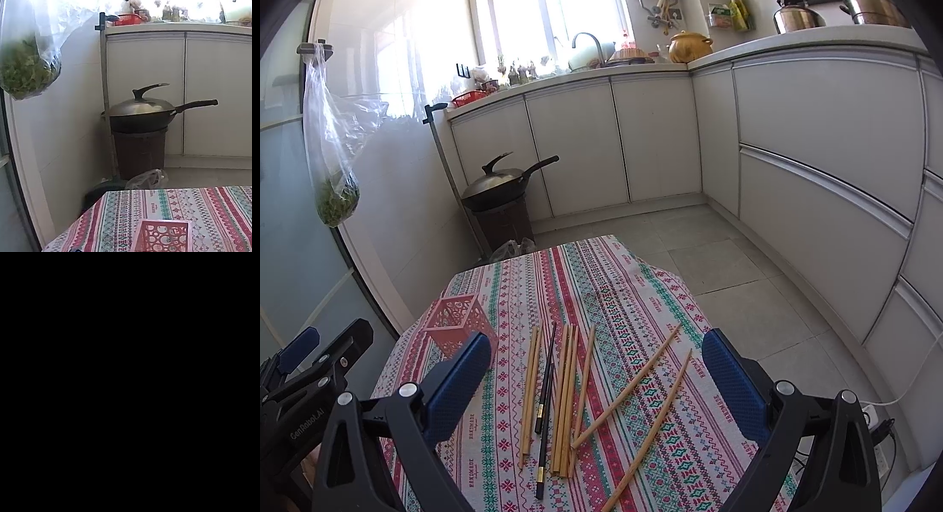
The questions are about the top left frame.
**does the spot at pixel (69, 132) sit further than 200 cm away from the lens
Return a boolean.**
false

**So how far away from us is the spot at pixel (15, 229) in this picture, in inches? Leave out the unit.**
17

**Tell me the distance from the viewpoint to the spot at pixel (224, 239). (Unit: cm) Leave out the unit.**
40

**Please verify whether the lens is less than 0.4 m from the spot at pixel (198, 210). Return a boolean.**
false

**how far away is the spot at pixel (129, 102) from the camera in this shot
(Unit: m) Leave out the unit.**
1.08

